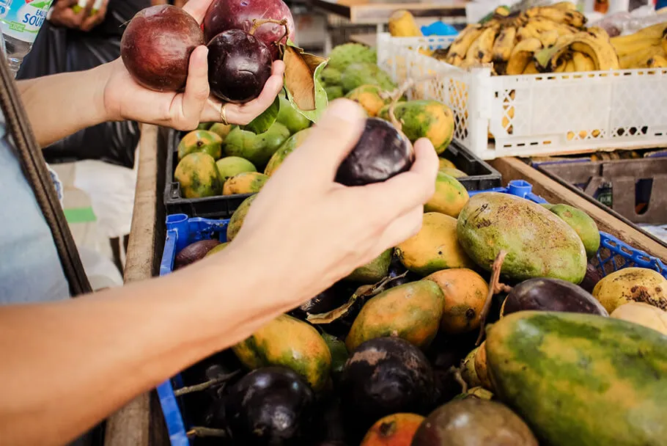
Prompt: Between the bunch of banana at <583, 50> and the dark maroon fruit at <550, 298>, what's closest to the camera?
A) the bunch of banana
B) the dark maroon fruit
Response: B

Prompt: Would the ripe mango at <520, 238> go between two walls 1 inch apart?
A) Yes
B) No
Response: B

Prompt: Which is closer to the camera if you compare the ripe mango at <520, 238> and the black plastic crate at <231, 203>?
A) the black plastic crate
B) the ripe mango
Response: B

